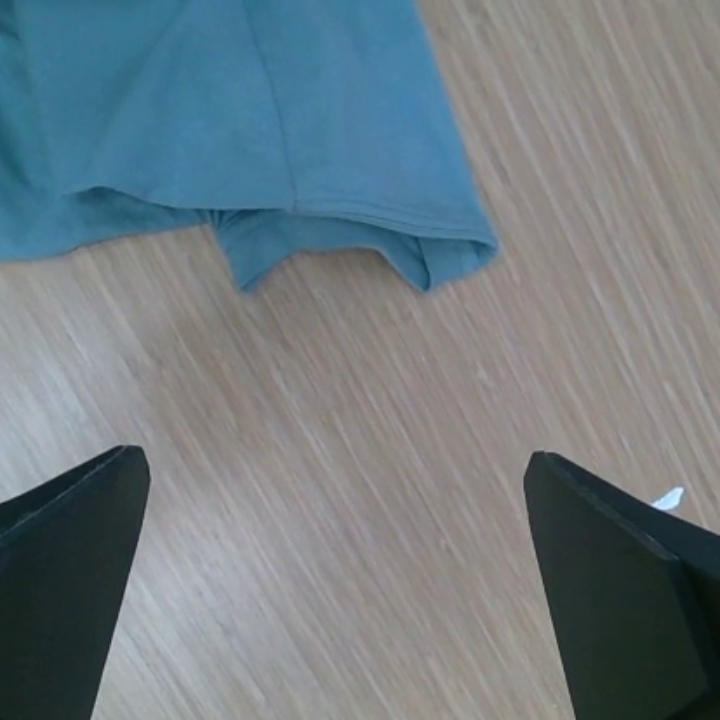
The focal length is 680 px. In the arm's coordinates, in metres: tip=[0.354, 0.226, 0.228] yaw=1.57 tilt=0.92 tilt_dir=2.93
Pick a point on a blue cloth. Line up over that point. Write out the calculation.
Blue cloth: pixel (87, 105)
Going straight down, the gripper lands at: (230, 424)
Gap right in the picture: about -0.069 m
Gap up in the picture: about 0.148 m
Picture right, in the arm's axes = (cos(yaw), sin(yaw)) = (cos(1.57), sin(1.57)) = (0.001, 1.000)
Picture up, in the arm's axes = (-sin(yaw), cos(yaw)) = (-1.000, 0.001)
Move = gap right * picture right + gap up * picture up = -0.069 * (0.001, 1.000) + 0.148 * (-1.000, 0.001) = (-0.148, -0.069) m
New position = tip + move = (0.354, 0.226) + (-0.148, -0.069) = (0.206, 0.157) m
Length of the move = sqrt((-0.148)^2 + (-0.069)^2) = 0.163 m
Lined up before the move (within 0.02 m)? 0.163 >= 0.02, so no
